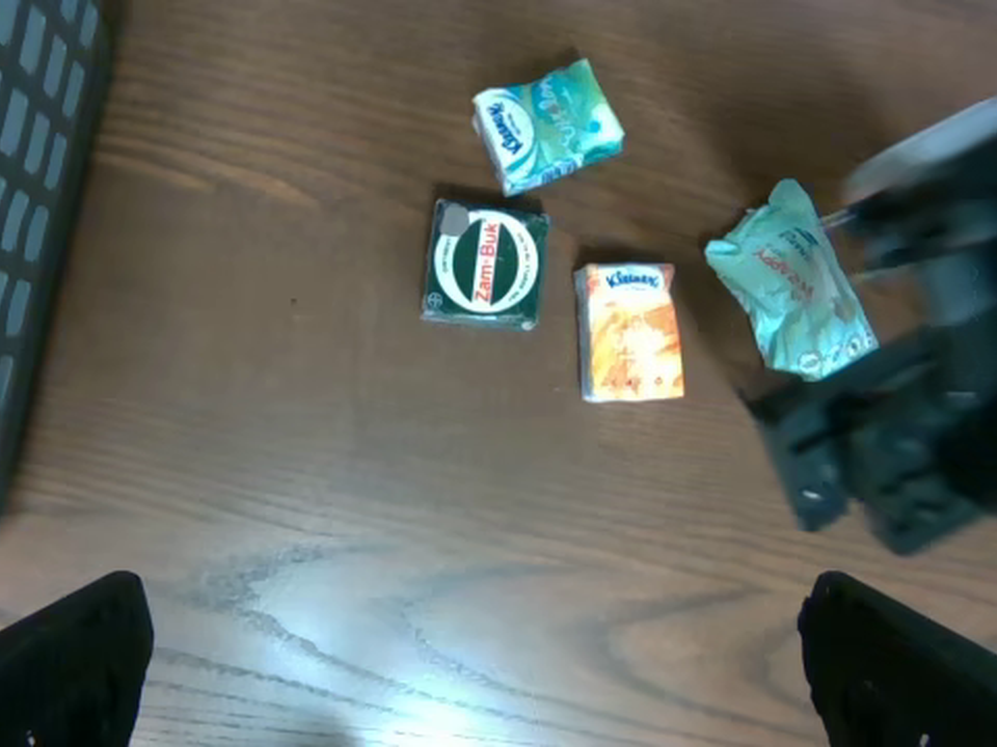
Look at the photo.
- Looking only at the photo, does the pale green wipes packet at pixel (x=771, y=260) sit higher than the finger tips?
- Yes.
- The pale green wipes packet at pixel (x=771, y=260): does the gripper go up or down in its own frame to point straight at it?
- Shift down.
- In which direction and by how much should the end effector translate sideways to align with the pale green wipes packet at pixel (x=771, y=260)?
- Looks like 16.6 centimetres to the right.
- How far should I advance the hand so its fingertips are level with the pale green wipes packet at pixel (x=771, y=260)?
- Around 29.0 centimetres to go.
